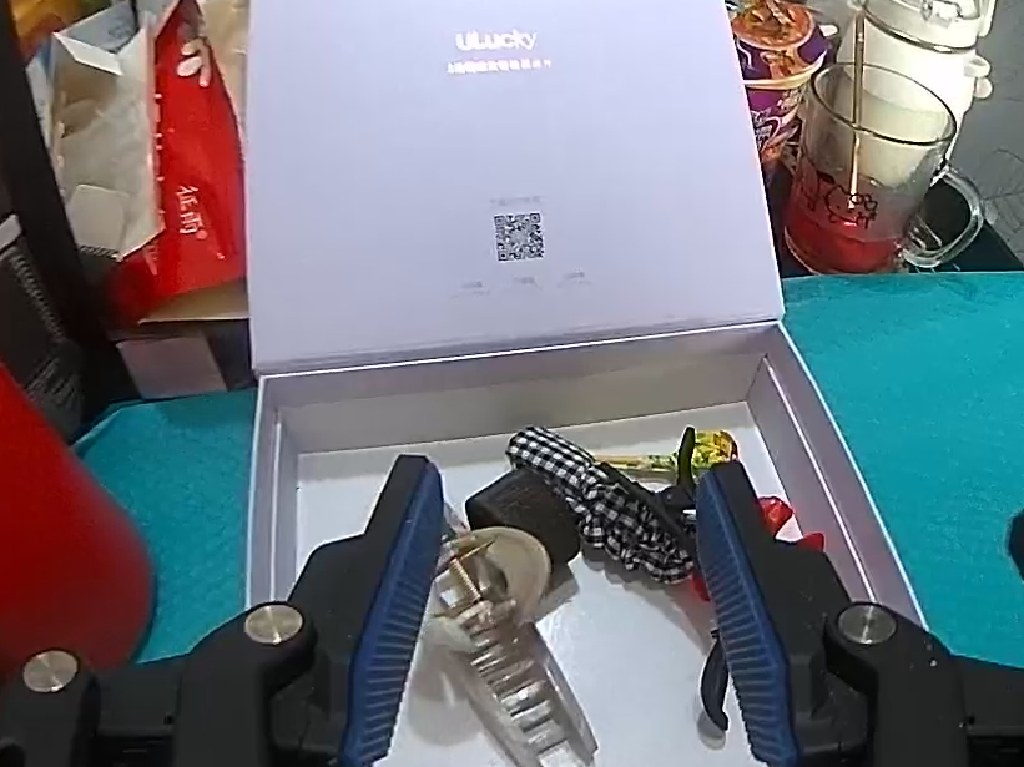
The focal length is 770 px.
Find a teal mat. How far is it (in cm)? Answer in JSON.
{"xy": [1003, 409], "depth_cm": 35.1}
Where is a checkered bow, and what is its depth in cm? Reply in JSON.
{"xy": [629, 521], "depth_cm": 27.7}
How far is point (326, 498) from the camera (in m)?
0.306
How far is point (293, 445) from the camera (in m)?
0.313
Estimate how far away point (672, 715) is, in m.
0.248
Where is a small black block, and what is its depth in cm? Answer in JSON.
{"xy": [523, 509], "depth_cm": 26.6}
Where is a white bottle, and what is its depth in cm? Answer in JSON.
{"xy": [922, 34], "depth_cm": 42.2}
